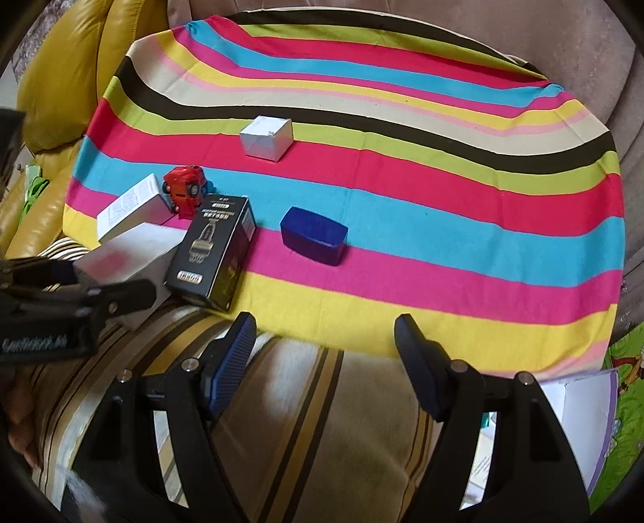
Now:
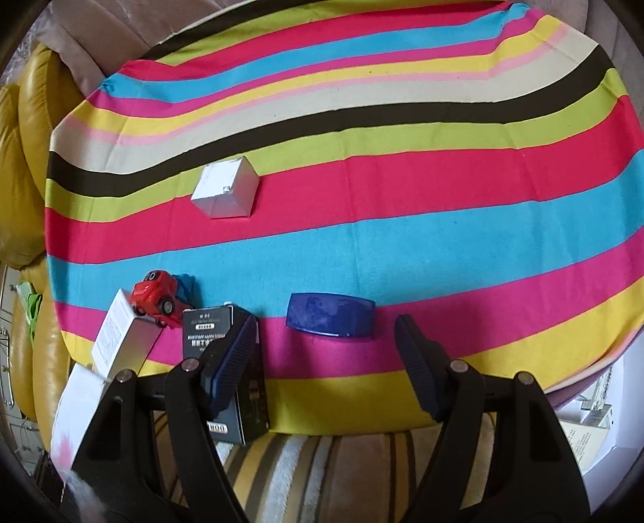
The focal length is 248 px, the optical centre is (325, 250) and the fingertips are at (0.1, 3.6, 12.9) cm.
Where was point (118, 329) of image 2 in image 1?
[138, 199]
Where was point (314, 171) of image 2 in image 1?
[335, 150]
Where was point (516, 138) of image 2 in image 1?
[501, 182]
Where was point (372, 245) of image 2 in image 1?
[359, 206]
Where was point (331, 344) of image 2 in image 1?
[304, 261]
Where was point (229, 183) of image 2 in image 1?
[274, 131]
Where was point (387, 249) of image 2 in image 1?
[368, 212]
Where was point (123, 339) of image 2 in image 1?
[138, 208]
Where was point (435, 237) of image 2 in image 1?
[407, 218]
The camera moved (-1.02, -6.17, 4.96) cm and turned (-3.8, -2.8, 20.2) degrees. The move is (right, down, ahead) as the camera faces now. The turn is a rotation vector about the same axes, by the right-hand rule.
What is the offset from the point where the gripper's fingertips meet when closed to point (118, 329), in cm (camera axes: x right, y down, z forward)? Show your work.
In image 1: (138, 199)
Lens distortion: too large to triangulate
Depth by eye ≈ 14.2 cm
Right of the camera ≈ -16.9 cm
Down from the camera ≈ 6.4 cm
From the fingertips = (right, down, depth) - fingertips = (-16.9, 6.4, 14.2) - (0.1, 3.6, 12.9) = (-17.0, 2.8, 1.3) cm
Would the fingertips close on that exact spot? no
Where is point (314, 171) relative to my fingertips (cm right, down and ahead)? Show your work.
In image 1: (335, 150)
Lens distortion: too large to triangulate
Depth by eye ≈ 21.2 cm
Right of the camera ≈ -1.0 cm
Down from the camera ≈ -7.0 cm
From the fingertips = (right, down, depth) - fingertips = (-1.0, -7.0, 21.2) - (0.1, 3.6, 12.9) = (-1.1, -10.6, 8.3) cm
Would the fingertips close on that exact spot? no
